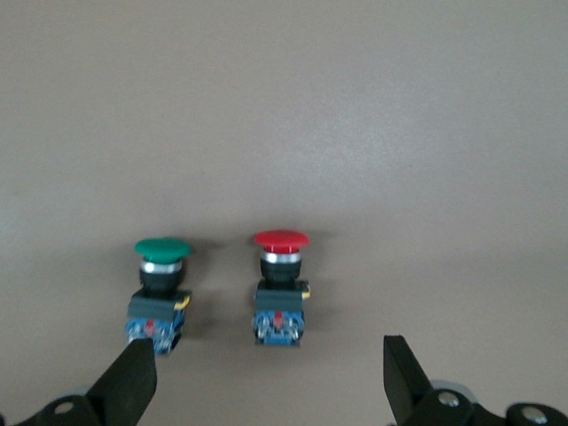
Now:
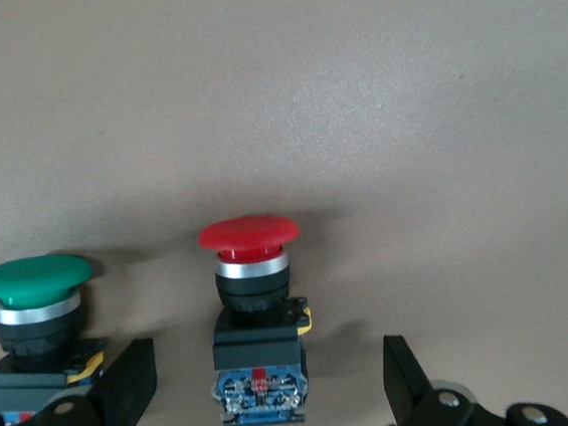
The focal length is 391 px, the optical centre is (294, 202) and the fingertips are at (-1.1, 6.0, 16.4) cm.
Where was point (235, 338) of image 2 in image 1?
[267, 294]
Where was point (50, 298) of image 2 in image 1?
[169, 261]
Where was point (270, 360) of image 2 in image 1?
[285, 308]
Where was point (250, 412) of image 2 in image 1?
[271, 337]
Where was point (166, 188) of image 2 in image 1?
[235, 209]
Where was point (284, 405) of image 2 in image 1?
[289, 335]
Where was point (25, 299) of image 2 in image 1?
[157, 259]
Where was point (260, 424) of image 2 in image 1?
[276, 345]
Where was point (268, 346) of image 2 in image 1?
[285, 301]
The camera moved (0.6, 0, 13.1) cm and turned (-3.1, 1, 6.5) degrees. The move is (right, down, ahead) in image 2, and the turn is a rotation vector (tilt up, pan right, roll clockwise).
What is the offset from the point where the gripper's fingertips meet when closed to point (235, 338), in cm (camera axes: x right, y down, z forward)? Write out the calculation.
Match in image 1: (267, 294)
Lens distortion: small
Corrected for the turn = (267, 294) rotated by (3.1, -1, -6.5) degrees = (270, 275)
Shift in y = 275 − 338 = -63 px
Pixels from centre = 275 − 202 = 73 px
Depth = (focal length × move down − pixels from centre × move ahead) ÷ shift = (391 × 0 − 73 × 13.1) ÷ (-63) = (0 − 956.3) ÷ (-63) = -956.3 ÷ (-63) = 15.2 cm
Right of the camera = (x − centre x) × depth ÷ focal length = (235 − 294) × 15.2 ÷ 391 = -2.3 cm
Down from the camera = (y − centre y) × depth ÷ focal length = (338 − 202) × 15.2 ÷ 391 = 5.3 cm
Offset = (right, down, depth) − fingertips = (-2.3, 5.3, 15.2) − (-1.1, 6.0, 16.4) = (-1.2, -0.7, -1.2) cm
Would closing now pinch that exact spot? yes
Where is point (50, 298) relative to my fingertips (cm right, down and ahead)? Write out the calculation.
Match in image 1: (169, 261)
Lens distortion: small
Corrected for the turn = (169, 261) rotated by (3.1, -1, -6.5) degrees = (169, 254)
Shift in x = 169 − 50 = 119 px
Pixels from centre = 169 − 294 = -125 px
Depth = (focal length × move right − pixels from centre × move ahead) ÷ shift = (391 × 0.6 − (-125) × 13.1) ÷ 119 = (234.6 − (-1637.5)) ÷ 119 = 1872.1 ÷ 119 = 15.7 cm
Right of the camera ≈ -9.9 cm
Down from the camera ≈ 4.0 cm
Offset = (right, down, depth) − fingertips = (-9.9, 4.0, 15.7) − (-1.1, 6.0, 16.4) = (-8.8, -2.0, -0.7) cm
Would closing now pinch that exact spot? no
